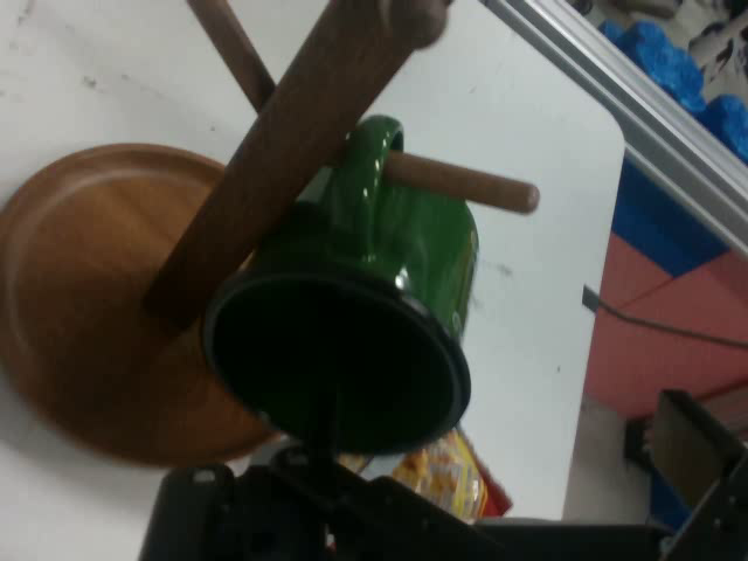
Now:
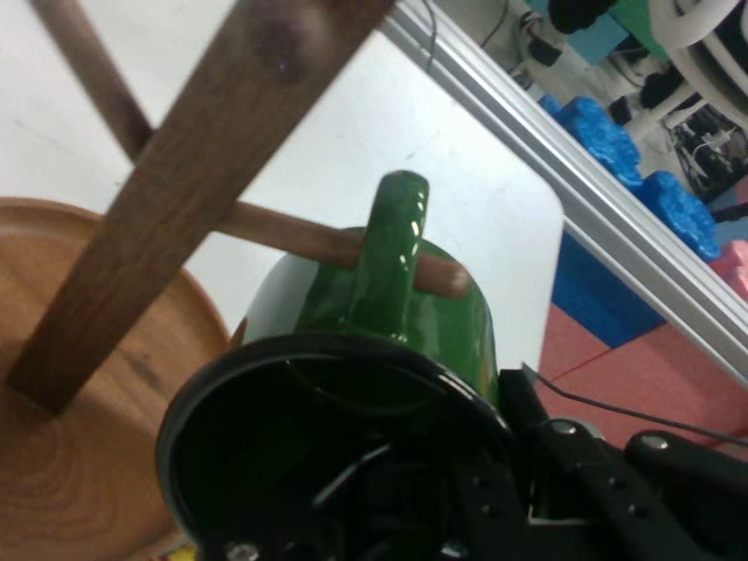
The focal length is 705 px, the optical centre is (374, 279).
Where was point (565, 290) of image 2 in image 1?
[626, 218]
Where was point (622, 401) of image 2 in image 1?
[684, 328]
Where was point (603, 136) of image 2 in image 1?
[665, 61]
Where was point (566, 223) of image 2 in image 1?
[627, 151]
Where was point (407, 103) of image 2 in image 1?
[469, 39]
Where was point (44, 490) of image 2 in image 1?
[179, 391]
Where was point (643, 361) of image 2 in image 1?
[706, 288]
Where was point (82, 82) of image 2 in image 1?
[216, 44]
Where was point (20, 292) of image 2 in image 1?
[144, 227]
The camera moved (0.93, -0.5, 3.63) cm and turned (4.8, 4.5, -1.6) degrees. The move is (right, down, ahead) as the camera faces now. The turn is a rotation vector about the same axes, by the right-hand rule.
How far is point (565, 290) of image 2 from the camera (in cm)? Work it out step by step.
Same point in image 1: (626, 218)
Lens distortion: small
Without the rotation = (626, 218) rotated by (-4.8, -4.5, 1.6) degrees = (565, 284)
Parallax in y = 284 - 290 = -6 px, too small to triangulate
Estimated depth ≈ 94.1 cm
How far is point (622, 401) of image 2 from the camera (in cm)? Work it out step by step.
Same point in image 1: (684, 328)
Lens distortion: small
Without the rotation = (684, 328) rotated by (-4.8, -4.5, 1.6) degrees = (620, 393)
Parallax in y = 393 - 401 = -8 px, too small to triangulate
Estimated depth ≈ 108.9 cm
